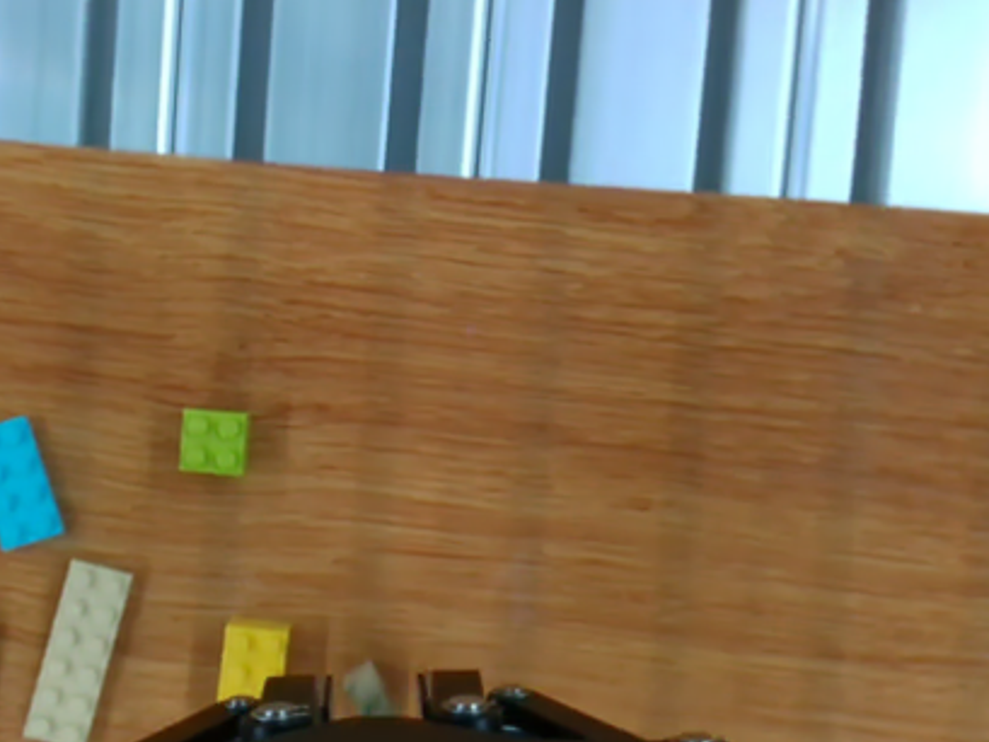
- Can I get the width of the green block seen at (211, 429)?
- approx. 1.6 cm
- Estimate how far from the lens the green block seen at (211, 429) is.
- approx. 27.5 cm
